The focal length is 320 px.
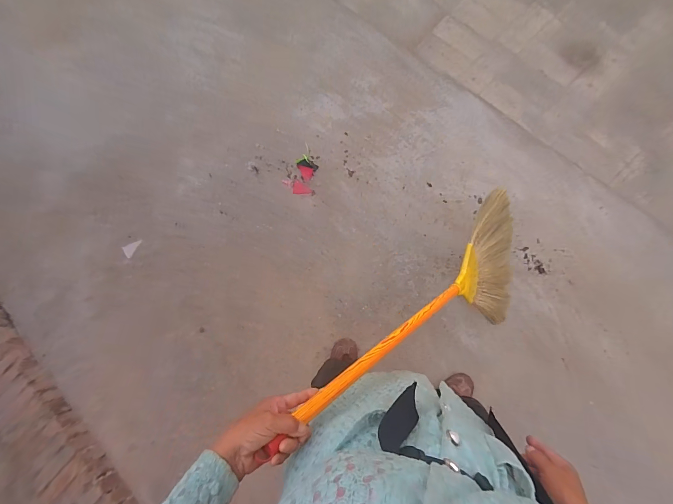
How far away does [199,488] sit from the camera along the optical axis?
363 mm

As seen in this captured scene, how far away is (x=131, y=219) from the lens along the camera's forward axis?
123.5cm

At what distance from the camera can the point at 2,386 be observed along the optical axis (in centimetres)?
113.8

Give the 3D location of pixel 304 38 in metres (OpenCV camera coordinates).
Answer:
(-0.135, -0.888, 1.347)

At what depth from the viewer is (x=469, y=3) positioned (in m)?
1.32

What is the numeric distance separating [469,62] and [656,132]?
0.71 metres

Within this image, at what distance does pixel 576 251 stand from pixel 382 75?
0.99 metres

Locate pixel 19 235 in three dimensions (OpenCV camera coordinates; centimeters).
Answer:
(-116.6, -6.0, 119.5)

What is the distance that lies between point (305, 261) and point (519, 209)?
0.81m

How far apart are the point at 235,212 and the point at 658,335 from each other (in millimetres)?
1545

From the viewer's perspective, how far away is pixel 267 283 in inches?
47.70

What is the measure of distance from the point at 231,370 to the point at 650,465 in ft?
4.58

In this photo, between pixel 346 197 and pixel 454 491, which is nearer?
pixel 454 491

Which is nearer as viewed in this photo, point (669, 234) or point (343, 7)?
point (669, 234)

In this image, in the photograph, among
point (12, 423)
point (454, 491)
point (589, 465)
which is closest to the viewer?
point (454, 491)

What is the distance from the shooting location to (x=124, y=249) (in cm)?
122.9

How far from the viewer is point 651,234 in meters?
1.12

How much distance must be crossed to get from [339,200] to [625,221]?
1014 mm

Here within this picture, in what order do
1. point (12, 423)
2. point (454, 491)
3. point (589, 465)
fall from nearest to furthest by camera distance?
point (454, 491)
point (589, 465)
point (12, 423)

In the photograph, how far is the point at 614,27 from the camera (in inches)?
46.98

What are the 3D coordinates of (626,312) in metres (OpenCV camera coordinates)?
(0.981, 0.205, 1.097)

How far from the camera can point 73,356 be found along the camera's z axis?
1.21m

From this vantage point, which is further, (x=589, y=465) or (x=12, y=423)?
(x=12, y=423)
